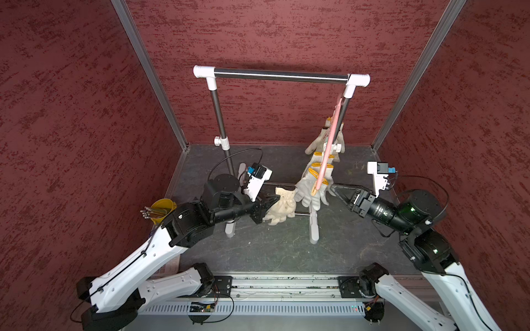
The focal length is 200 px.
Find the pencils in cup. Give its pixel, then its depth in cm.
(147, 213), 75.4 cm
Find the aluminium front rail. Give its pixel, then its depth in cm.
(274, 287), 76.6 cm
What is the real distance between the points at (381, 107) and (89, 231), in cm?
132.9
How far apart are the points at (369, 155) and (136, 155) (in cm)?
120.5
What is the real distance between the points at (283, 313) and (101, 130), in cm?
88.1
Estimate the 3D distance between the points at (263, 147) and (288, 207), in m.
0.66
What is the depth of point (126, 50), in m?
0.77
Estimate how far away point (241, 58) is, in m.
0.86
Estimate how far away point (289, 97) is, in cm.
100.4
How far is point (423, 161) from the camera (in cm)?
88.5
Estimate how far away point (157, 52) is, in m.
0.85
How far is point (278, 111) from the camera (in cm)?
106.8
